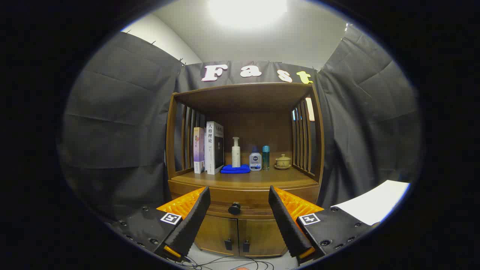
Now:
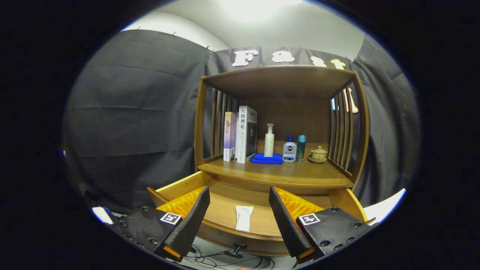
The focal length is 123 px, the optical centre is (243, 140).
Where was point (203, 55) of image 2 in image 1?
[175, 68]
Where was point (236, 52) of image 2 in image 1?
[207, 67]
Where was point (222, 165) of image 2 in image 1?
[194, 177]
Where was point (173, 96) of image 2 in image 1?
[144, 110]
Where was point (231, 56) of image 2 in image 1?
[202, 70]
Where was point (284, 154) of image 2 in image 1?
[250, 164]
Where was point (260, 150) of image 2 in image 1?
[228, 162]
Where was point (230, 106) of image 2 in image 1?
[198, 121]
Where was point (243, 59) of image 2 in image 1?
[213, 73]
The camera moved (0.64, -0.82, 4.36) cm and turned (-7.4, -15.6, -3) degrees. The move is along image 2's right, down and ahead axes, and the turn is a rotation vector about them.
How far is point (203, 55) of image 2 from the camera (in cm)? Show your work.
In image 1: (175, 68)
Lens distortion: too large to triangulate
Depth by eye ~ 108.5 cm
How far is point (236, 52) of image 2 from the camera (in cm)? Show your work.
In image 1: (207, 67)
Lens distortion: too large to triangulate
Depth by eye ~ 114.5 cm
